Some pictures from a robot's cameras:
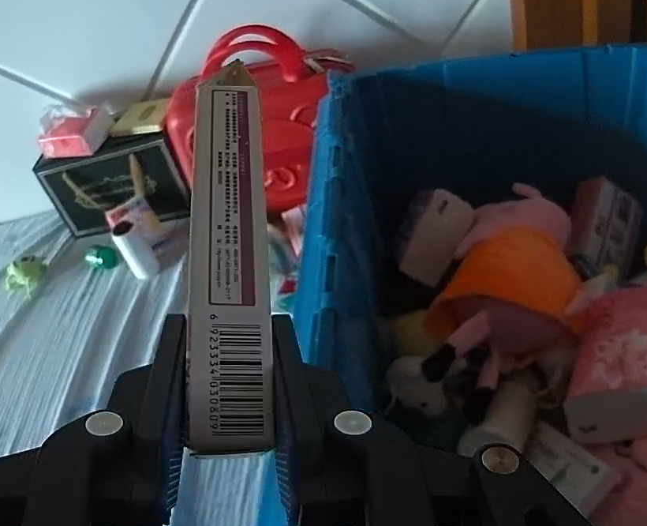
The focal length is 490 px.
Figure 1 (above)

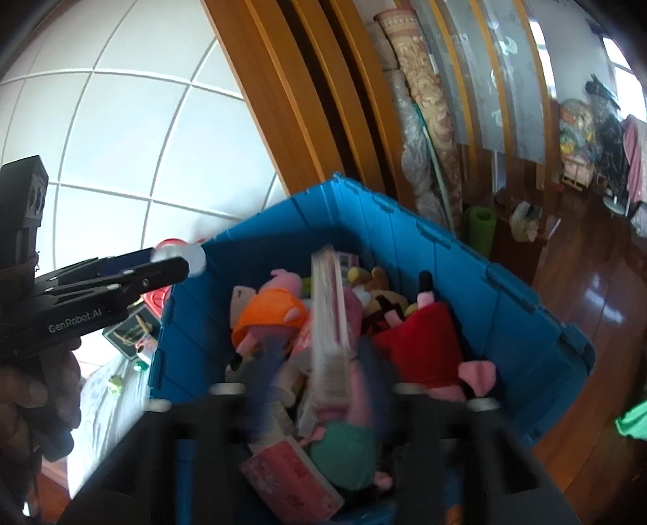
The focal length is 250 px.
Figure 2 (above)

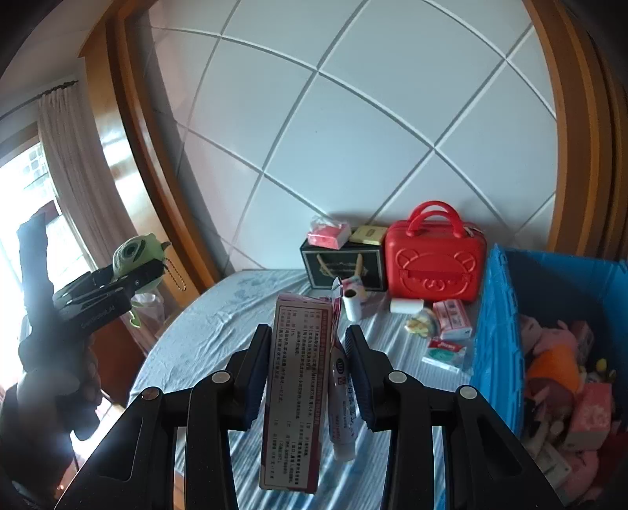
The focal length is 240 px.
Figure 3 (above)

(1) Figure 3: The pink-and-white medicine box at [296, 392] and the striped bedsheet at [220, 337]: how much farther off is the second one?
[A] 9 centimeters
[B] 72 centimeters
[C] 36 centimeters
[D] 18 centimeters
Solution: [B]
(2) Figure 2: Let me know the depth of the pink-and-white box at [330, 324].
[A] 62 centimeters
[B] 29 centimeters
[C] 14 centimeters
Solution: [C]
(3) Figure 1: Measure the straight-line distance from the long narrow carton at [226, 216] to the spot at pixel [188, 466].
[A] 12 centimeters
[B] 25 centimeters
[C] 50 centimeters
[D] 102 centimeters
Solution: [C]
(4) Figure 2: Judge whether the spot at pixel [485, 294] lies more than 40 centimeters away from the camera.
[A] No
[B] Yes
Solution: [A]
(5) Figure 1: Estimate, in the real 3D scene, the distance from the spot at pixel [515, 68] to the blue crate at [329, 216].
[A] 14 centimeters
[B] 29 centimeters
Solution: [B]
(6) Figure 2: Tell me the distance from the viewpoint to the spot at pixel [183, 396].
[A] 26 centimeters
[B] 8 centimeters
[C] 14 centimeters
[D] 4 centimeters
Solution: [A]
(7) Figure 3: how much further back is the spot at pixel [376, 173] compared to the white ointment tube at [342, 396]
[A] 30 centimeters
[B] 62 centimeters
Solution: [B]
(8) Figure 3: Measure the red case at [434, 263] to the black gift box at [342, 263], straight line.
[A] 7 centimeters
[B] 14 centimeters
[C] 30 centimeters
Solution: [C]
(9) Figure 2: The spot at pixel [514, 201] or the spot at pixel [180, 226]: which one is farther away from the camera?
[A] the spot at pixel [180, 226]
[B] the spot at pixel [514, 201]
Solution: [B]
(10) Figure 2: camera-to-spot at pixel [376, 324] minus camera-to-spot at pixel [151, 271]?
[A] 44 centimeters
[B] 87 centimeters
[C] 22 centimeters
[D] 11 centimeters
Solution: [C]
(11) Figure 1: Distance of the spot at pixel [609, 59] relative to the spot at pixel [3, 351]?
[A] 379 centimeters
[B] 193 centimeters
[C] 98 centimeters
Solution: [C]
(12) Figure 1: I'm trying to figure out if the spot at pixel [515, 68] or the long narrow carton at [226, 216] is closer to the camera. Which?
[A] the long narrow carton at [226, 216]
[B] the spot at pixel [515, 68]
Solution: [A]
